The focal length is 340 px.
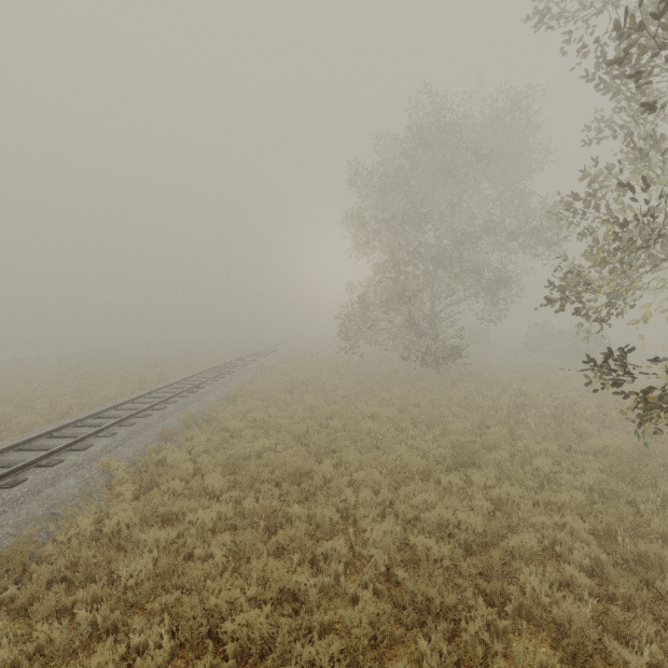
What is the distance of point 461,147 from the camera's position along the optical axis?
58.2ft

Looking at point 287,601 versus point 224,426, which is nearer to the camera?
point 287,601

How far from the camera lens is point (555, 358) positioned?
31.0 m

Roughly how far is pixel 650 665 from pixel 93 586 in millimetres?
7507

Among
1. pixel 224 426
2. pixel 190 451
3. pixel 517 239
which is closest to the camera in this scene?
pixel 190 451

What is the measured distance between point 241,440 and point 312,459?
315cm

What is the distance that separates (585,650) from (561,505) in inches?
150

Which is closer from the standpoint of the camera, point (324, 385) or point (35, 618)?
point (35, 618)

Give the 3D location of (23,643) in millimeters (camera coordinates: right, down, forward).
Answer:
(-4261, 4249, 4765)

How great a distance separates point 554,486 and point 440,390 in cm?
1087

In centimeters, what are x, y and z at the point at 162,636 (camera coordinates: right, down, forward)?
(-230, 404, 464)

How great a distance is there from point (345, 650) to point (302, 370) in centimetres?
2345

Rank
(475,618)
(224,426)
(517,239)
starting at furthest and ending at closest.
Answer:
(517,239) → (224,426) → (475,618)

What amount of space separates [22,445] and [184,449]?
14.7 ft

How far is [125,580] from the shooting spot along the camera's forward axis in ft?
17.7

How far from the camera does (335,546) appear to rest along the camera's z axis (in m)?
6.04

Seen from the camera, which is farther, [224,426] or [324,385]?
[324,385]

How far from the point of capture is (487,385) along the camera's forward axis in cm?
1841

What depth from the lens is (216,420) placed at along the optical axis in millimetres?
13182

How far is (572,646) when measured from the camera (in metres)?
4.30

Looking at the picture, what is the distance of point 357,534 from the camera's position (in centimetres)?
701

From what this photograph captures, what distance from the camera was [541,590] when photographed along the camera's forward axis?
17.0 feet
